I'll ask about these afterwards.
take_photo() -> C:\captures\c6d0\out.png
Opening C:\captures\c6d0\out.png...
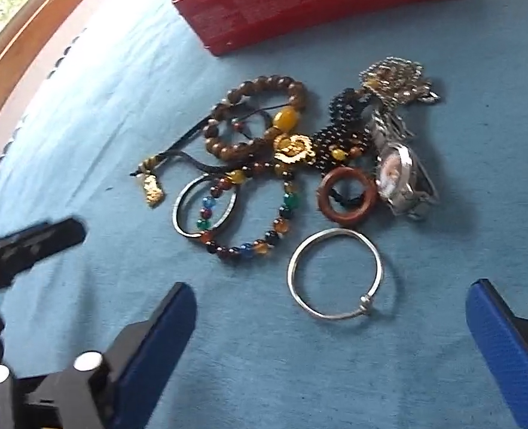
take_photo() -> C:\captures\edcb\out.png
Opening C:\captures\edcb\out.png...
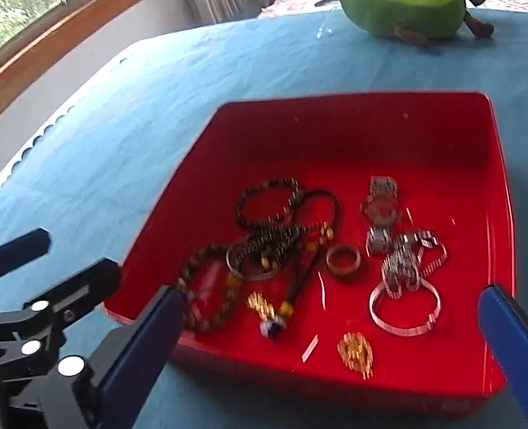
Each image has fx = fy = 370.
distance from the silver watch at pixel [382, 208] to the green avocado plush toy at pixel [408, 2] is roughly 0.314 m
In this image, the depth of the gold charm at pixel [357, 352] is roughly 0.221 m.
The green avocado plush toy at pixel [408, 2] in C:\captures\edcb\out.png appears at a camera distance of 0.393 m.
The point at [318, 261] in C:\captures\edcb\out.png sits 0.279 m from the camera.
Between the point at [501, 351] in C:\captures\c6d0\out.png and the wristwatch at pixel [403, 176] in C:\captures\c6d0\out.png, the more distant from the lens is the wristwatch at pixel [403, 176] in C:\captures\c6d0\out.png.
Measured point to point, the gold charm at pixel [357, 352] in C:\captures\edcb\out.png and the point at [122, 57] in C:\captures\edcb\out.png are 0.888 m apart.
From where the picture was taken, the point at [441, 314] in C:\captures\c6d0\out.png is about 0.138 m away.
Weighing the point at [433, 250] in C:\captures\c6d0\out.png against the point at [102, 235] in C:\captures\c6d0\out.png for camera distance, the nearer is the point at [433, 250] in C:\captures\c6d0\out.png.
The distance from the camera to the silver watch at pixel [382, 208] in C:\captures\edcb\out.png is 0.266 m.
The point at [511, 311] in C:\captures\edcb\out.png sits 0.082 m from the camera.
